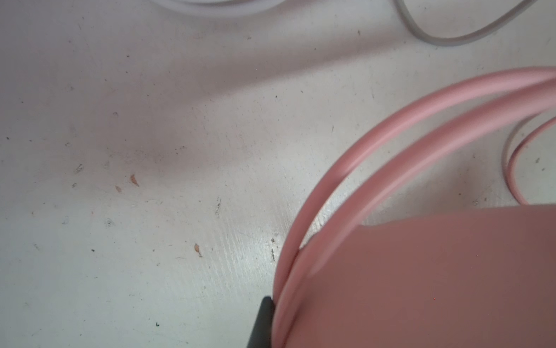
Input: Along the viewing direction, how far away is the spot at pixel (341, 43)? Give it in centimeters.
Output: 15.6cm.
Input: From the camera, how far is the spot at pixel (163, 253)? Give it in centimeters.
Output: 17.6cm.
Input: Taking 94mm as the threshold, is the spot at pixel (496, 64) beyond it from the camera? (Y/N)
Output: Y.
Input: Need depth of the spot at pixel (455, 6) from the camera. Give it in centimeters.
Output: 15.7cm.
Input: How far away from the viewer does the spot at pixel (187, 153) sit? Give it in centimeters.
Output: 16.2cm.
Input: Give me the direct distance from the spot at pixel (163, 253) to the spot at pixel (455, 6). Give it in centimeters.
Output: 25.6cm.
